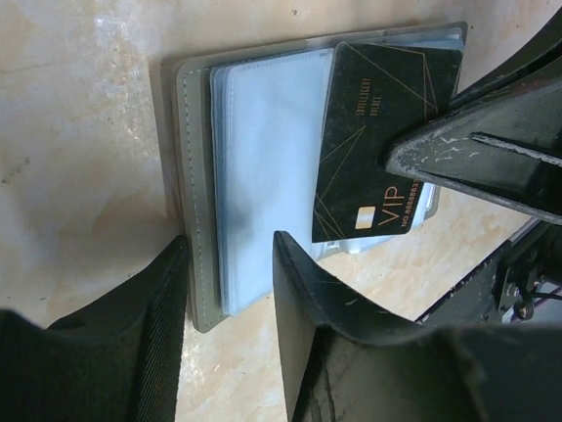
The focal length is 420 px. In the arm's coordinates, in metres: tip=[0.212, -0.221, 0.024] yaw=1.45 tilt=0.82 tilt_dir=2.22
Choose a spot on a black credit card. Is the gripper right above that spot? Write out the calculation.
Black credit card: at (394, 81)
Where the gripper would land: (227, 238)
Gap right in the picture ≈ 0.075 m
Gap up in the picture ≈ 0.051 m
Picture right, in the arm's axes = (cos(yaw), sin(yaw)) = (cos(1.45), sin(1.45)) = (0.121, 0.993)
Picture up, in the arm's axes = (-sin(yaw), cos(yaw)) = (-0.993, 0.121)
Move = gap right · picture right + gap up · picture up = 0.075 · (0.121, 0.993) + 0.051 · (-0.993, 0.121) = (-0.042, 0.081) m
Target = tip + move = (0.212, -0.221) + (-0.042, 0.081) = (0.170, -0.140) m
Length of the move = √((-0.042)² + 0.081²) = 0.091 m
Lined up (within 0.02 m)? 0.091 ≥ 0.02, so no
